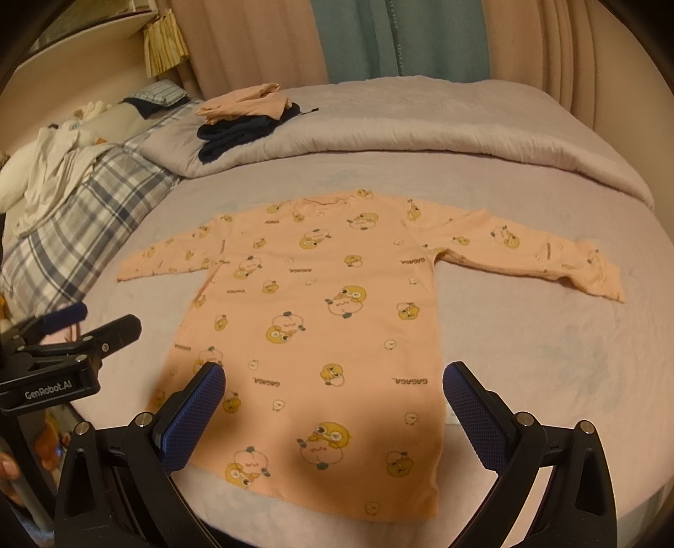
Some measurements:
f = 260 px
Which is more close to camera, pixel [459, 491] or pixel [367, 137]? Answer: pixel [459, 491]
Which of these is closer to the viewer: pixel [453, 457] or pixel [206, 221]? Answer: pixel [453, 457]
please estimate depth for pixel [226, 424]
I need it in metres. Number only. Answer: 0.224
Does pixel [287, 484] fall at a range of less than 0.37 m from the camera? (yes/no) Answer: yes
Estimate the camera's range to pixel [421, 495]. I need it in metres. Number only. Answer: 0.156
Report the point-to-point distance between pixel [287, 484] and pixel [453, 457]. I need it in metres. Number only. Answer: 0.143
